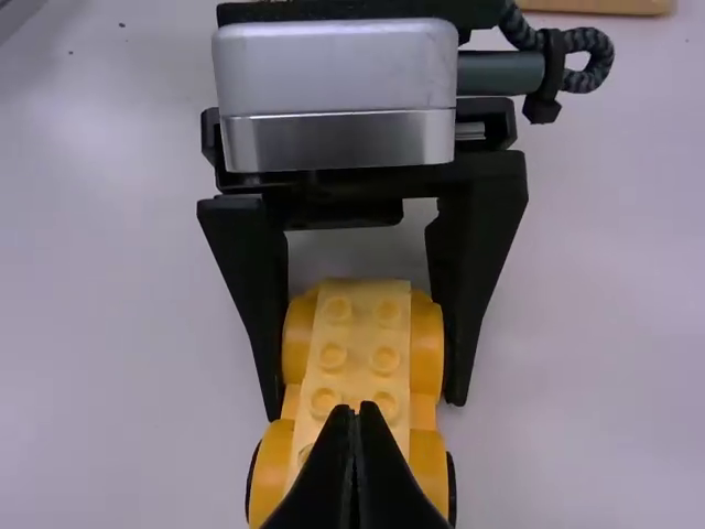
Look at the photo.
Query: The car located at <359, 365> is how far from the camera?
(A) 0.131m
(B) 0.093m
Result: (A)
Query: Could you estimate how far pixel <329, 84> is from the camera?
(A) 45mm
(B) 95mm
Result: (B)
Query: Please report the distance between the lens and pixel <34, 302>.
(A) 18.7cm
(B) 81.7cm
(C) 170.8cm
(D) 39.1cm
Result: (A)
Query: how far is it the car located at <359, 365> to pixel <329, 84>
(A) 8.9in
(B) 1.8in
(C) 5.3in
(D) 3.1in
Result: (D)
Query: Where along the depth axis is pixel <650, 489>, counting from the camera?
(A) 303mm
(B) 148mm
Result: (B)
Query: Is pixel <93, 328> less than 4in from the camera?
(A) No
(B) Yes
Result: (A)
